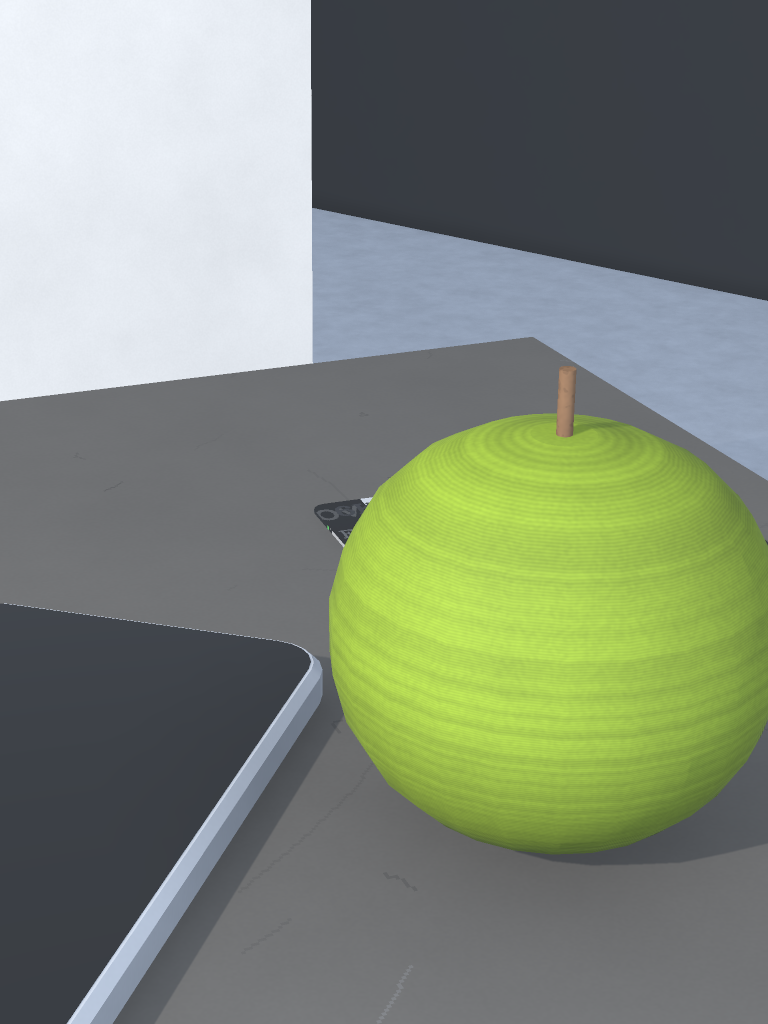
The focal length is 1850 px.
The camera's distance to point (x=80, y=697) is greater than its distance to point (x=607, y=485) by 0.053 meters.
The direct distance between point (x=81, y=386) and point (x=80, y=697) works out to 0.407 meters.
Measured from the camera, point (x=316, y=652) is 0.347 meters away.
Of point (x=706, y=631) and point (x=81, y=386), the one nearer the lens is point (x=706, y=631).
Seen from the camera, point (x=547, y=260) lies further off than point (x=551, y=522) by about 3.783 meters.
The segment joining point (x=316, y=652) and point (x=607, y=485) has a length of 0.102 meters.
